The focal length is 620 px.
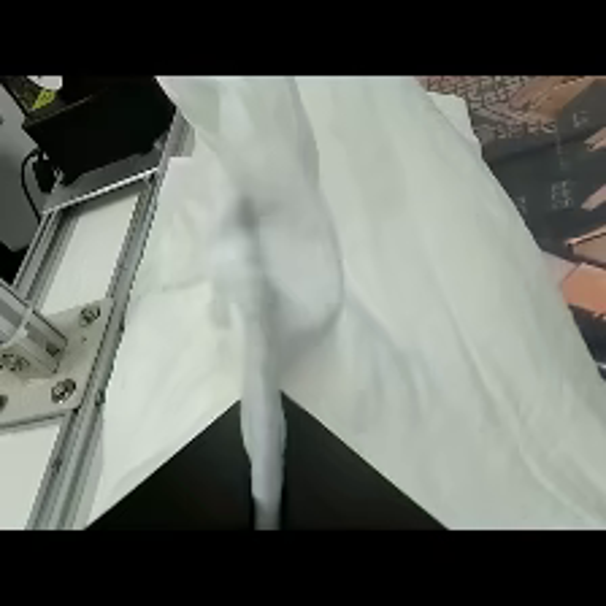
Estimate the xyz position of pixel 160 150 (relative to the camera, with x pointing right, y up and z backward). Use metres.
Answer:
(-0.104, 0.190, -0.634)

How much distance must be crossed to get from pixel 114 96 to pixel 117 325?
251mm

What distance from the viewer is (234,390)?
39.4 centimetres

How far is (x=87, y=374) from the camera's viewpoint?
480 mm

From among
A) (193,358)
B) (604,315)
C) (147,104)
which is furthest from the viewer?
(147,104)

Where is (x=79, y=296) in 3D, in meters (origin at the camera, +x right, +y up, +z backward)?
(-0.166, 0.036, -0.565)

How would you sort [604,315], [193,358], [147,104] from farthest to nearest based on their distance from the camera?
[147,104], [193,358], [604,315]

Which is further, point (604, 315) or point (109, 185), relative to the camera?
point (109, 185)

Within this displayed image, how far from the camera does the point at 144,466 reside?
0.39 metres

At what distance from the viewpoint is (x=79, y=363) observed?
0.49m

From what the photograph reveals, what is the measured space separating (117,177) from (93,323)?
0.20m

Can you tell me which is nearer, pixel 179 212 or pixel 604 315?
pixel 604 315

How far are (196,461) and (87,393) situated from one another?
14.57 inches

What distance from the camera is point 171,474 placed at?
0.12 m

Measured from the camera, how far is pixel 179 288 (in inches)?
19.33

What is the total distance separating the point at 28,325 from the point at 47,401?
0.06 meters

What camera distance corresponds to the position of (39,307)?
59.5 cm

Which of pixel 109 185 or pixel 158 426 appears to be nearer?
pixel 158 426

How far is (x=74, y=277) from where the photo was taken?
0.59m

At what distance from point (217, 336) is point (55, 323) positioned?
0.605 ft

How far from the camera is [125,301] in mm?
523

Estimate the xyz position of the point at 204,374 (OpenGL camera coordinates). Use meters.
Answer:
(-0.039, -0.026, -0.418)
